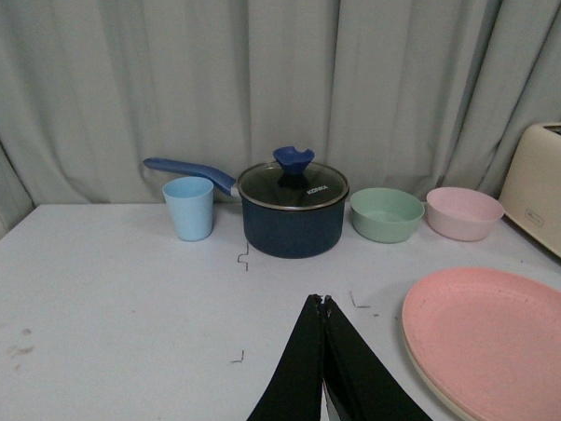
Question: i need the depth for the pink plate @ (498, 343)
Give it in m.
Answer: 0.406

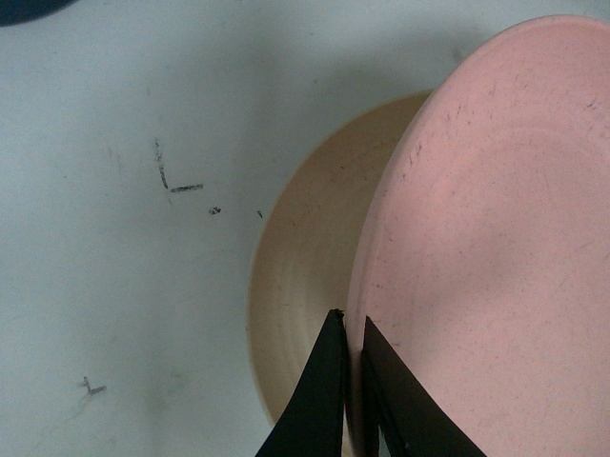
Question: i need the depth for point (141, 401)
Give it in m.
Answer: 0.184

